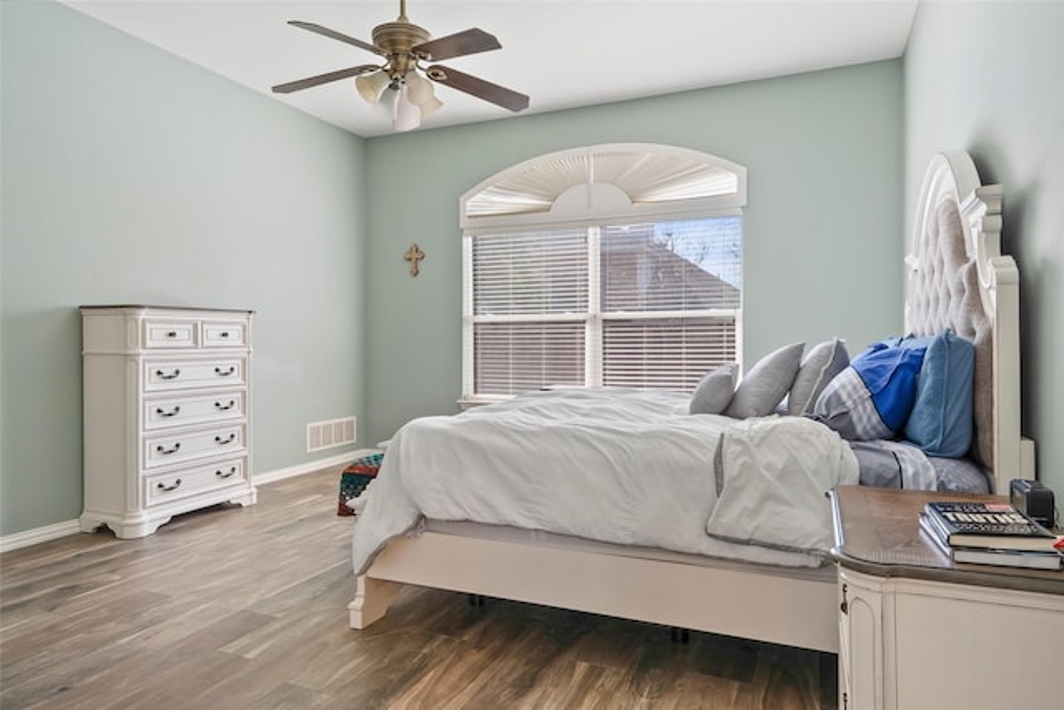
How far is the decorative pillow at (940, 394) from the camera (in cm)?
195.6
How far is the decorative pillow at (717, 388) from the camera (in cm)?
273.6
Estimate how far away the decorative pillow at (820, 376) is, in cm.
257.2
